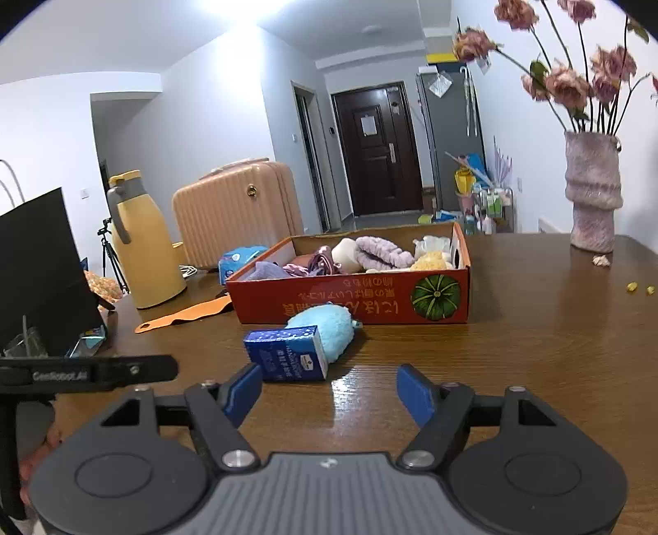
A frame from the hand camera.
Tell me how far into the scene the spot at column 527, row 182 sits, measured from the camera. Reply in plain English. In this image, the depth of the spot at column 527, row 182 is roughly 1.386 m.
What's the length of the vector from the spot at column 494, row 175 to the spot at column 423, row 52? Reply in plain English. The spot at column 423, row 52 lies at a distance from the spot at column 494, row 175 of about 2.800 m.
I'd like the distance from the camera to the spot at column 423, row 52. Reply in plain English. Judging by eye, the spot at column 423, row 52 is 3.279 m from the camera.
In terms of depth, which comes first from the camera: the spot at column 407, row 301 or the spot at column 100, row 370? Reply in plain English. Of the spot at column 407, row 301 and the spot at column 100, row 370, the one in front from the camera's view is the spot at column 100, row 370.
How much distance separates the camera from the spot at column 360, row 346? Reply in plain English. The spot at column 360, row 346 appears at a camera distance of 0.340 m.
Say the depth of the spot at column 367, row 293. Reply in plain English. Relative to the camera, the spot at column 367, row 293 sits at a depth of 0.356 m.
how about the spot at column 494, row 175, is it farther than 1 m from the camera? Yes
